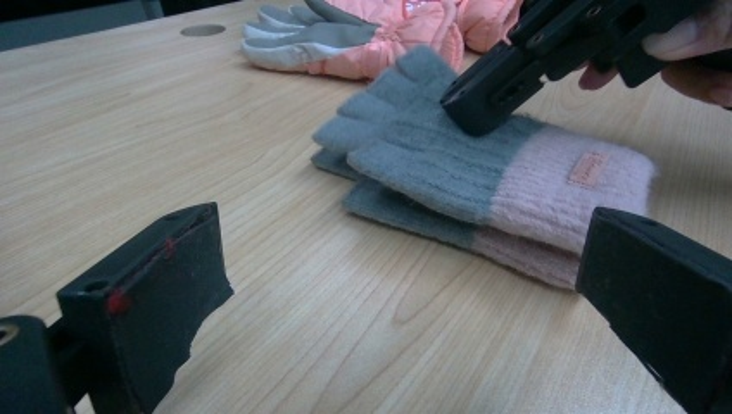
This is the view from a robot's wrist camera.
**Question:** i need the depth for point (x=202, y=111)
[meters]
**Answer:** 0.276 meters

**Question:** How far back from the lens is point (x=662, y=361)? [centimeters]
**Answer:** 7.1 centimeters

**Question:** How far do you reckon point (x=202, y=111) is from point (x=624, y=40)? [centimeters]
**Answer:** 25.7 centimeters

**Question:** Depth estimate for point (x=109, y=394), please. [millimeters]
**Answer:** 60 millimeters

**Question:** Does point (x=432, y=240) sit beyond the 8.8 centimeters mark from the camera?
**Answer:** yes

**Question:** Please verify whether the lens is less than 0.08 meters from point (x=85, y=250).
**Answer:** no

